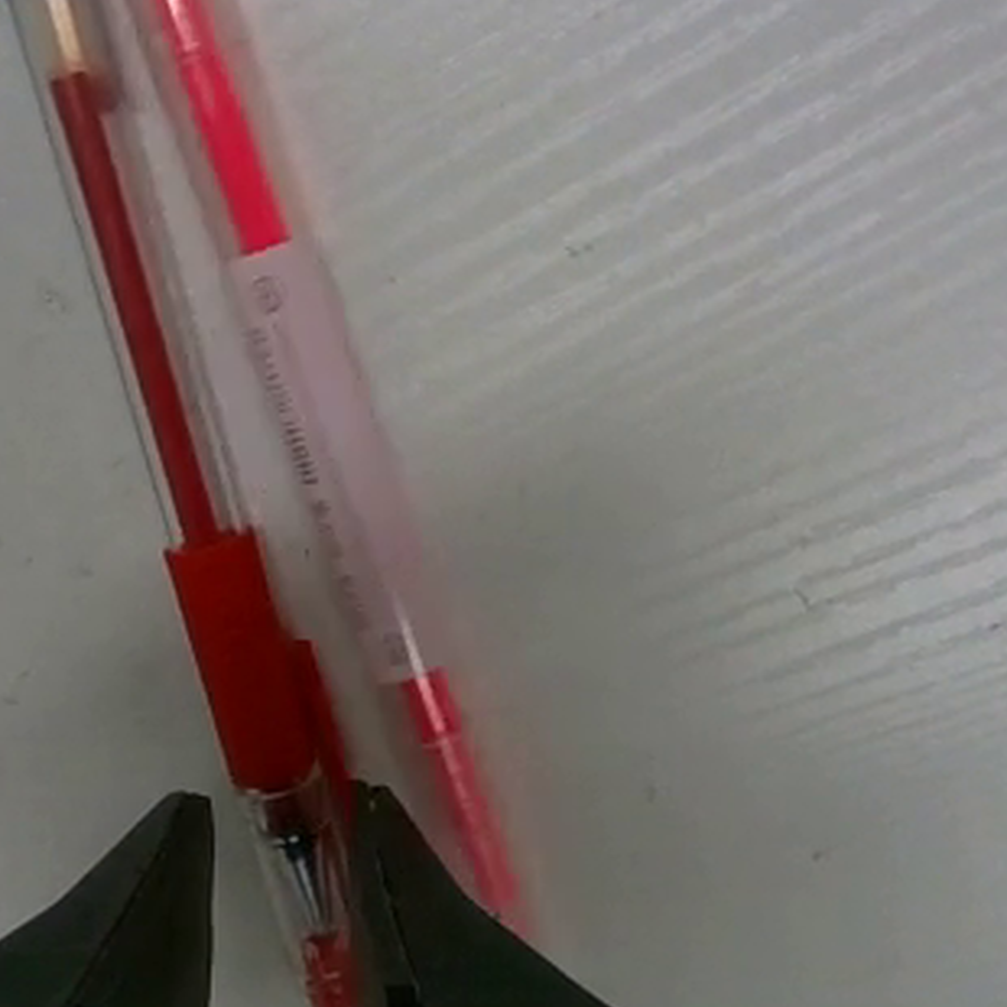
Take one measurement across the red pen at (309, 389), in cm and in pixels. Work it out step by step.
Real span ≈ 1.1 cm
Edges: (270, 404), (362, 371)
Span in the image = √((362 - 270)² + (404 - 371)²) = 98 px
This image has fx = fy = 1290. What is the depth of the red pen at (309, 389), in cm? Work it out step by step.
Distance from the camera = focal length · real span / span in the image = 1290 · 1.1 / 98 = 14.5 cm
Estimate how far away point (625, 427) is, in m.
0.139
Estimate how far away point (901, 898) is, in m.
0.155
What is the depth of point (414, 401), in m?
0.141
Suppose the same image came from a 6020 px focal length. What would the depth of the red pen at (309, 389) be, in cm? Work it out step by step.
Distance from the camera = focal length · real span / span in the image = 6020 · 1.1 / 98 = 67.6 cm
